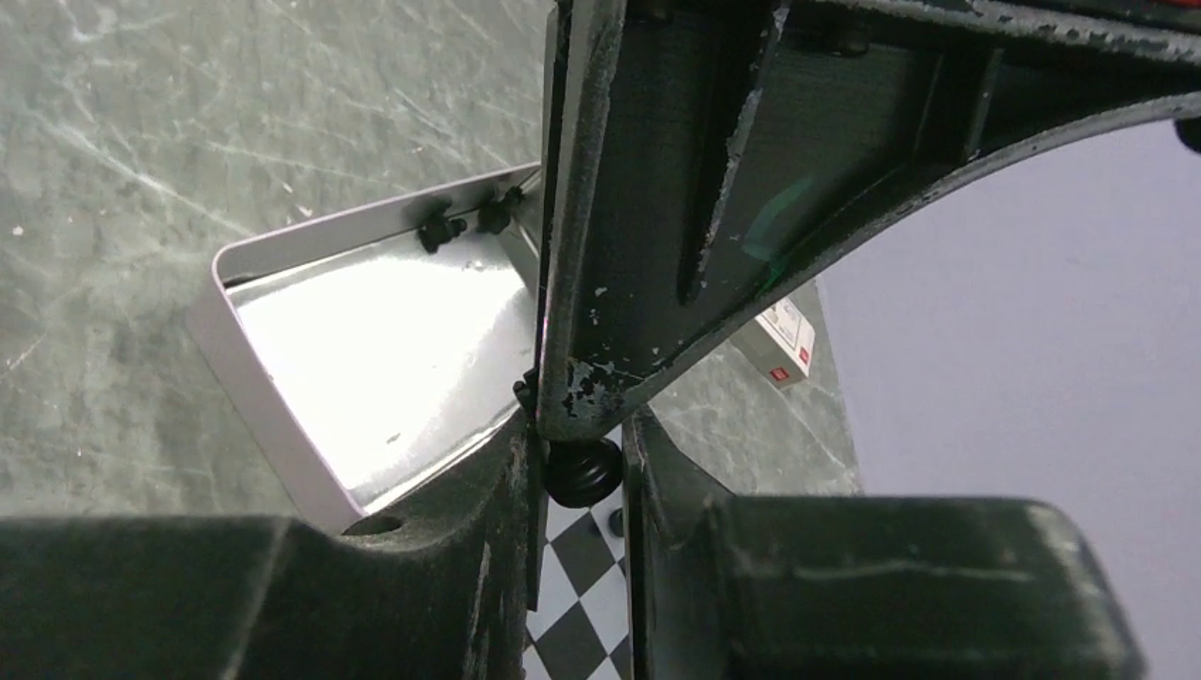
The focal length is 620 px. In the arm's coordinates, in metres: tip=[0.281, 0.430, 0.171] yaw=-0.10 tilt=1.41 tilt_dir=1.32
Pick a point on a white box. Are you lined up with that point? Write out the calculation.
White box: at (778, 336)
Going straight down, the gripper lands at: (340, 516)
Gap right in the picture ≈ 0.293 m
Gap up in the picture ≈ 0.173 m
Picture right, in the arm's axes = (cos(yaw), sin(yaw)) = (cos(-0.10), sin(-0.10)) = (0.995, -0.100)
Picture up, in the arm's axes = (-sin(yaw), cos(yaw)) = (0.100, 0.995)
Move = gap right × picture right + gap up × picture up = 0.293 × (0.995, -0.100) + 0.173 × (0.100, 0.995) = (0.309, 0.143) m
Goal = tip + move = (0.281, 0.430) + (0.309, 0.143) = (0.590, 0.573) m
Distance to move = √(0.309² + 0.143²) = 0.340 m
Lined up (within 0.02 m)? 0.340 ≥ 0.02, so no
